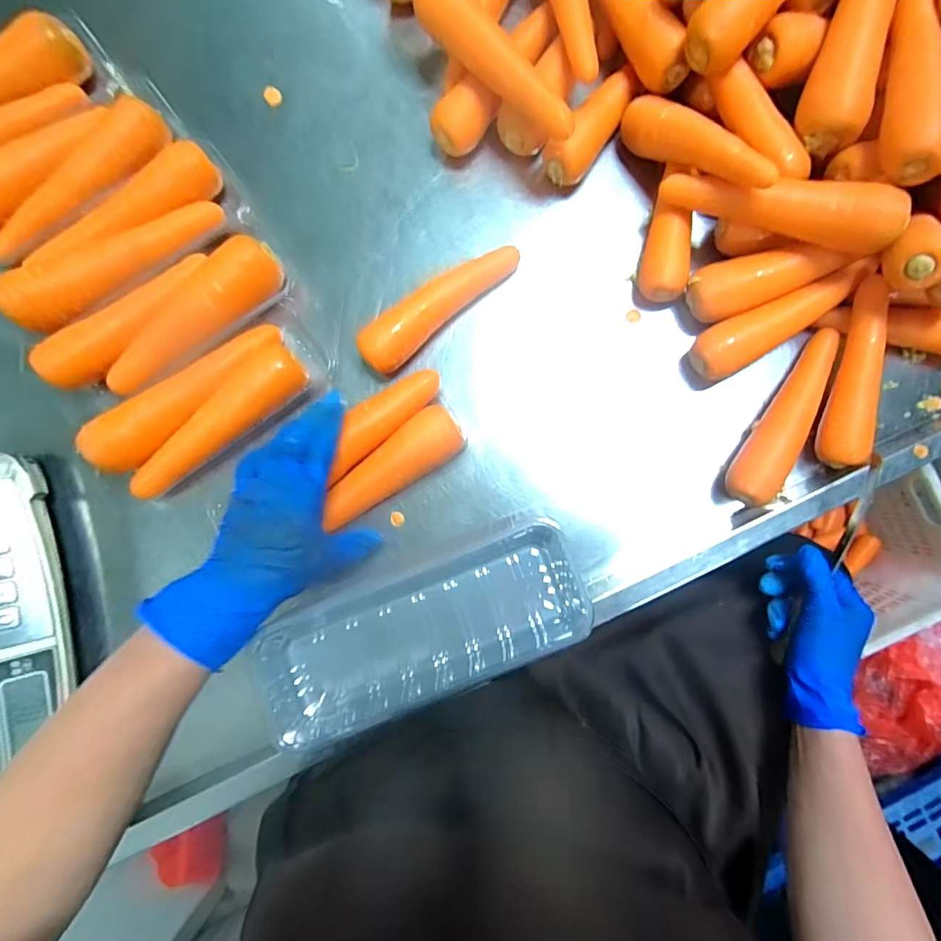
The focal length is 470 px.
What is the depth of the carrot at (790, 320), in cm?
43.4
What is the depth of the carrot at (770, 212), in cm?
39.5
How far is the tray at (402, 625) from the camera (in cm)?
34.9
